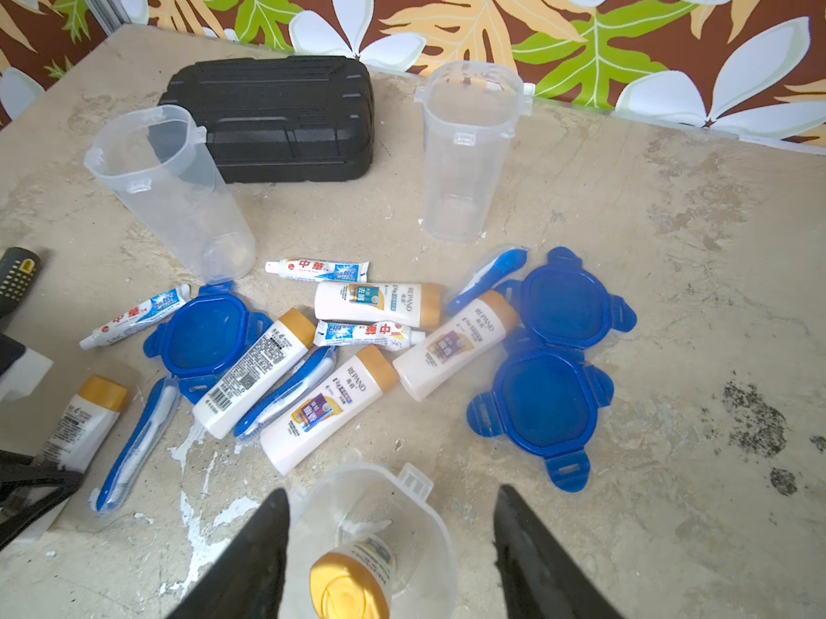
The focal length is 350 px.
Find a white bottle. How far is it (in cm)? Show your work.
Position in the image: (486, 321)
Opposite edges: (402, 384), (508, 304)
Size in the image = sqrt((508 - 402)**2 + (384 - 304)**2) = 133 px
Actual size ~ 11.9 cm
Distance = focal length * actual size / size in the image = 350 * 11.9 / 133 = 31.3 cm
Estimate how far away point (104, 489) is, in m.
0.282
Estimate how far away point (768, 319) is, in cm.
32.7
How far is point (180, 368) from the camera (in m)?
0.322
